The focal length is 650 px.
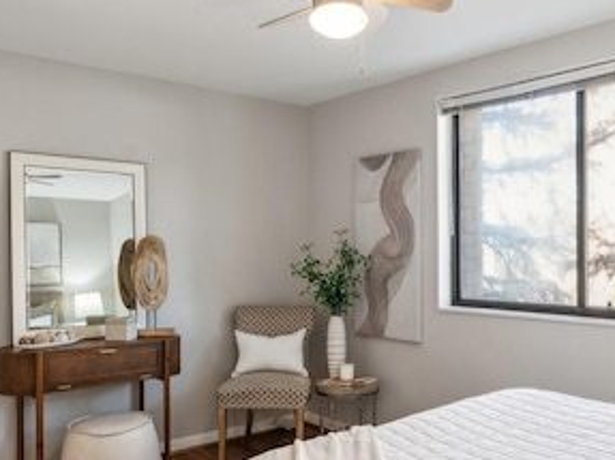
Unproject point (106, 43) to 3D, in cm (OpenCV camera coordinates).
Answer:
(-105, -98, 355)

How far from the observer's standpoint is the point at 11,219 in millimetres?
3683

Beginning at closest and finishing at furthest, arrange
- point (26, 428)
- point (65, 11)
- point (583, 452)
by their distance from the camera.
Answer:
point (583, 452) → point (65, 11) → point (26, 428)

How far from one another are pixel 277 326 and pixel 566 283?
191 cm

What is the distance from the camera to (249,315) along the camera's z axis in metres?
4.37

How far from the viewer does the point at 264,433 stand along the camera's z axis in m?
4.60

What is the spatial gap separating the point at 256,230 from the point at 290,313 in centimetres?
67

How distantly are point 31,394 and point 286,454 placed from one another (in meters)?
2.07

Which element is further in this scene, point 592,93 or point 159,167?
point 159,167

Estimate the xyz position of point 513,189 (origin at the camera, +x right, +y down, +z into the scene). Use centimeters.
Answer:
(118, -23, 360)

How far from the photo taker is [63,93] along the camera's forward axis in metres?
3.90

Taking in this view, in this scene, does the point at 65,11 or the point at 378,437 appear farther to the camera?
the point at 65,11

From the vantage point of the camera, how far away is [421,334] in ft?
12.9

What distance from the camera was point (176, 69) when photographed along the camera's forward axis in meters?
4.01

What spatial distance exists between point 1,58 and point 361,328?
2666mm

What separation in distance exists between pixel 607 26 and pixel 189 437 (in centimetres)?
348

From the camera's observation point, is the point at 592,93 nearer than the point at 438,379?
Yes

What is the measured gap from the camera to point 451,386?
3.76m

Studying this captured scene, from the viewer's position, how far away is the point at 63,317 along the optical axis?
3.77 meters

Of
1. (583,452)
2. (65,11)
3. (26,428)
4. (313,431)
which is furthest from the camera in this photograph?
(313,431)

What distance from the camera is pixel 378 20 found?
232 cm

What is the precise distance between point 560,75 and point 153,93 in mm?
2466

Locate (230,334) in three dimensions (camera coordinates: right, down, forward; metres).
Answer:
(-0.52, 0.73, 4.49)
